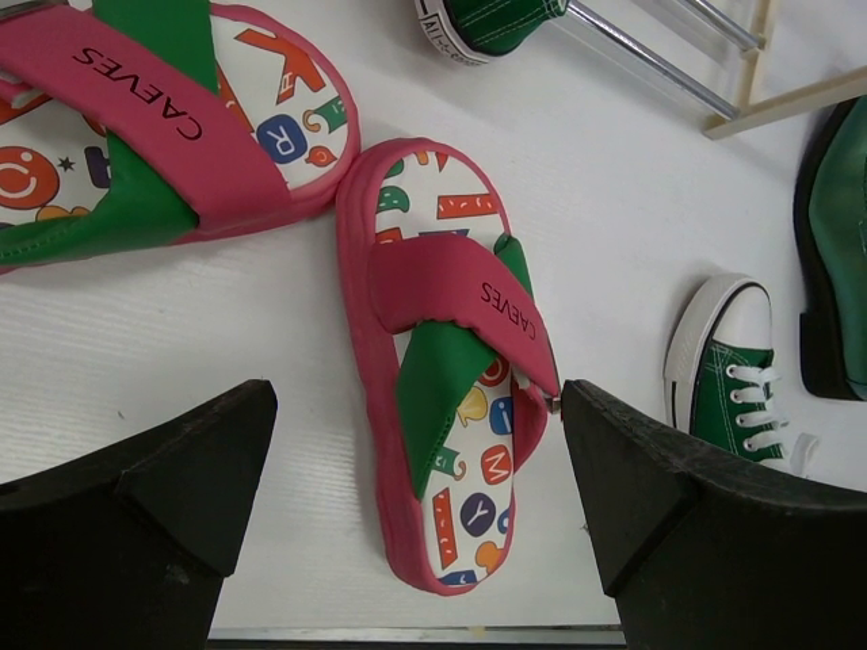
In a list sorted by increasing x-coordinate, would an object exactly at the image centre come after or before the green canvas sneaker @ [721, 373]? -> before
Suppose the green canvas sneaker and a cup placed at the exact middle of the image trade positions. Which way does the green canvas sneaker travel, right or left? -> left
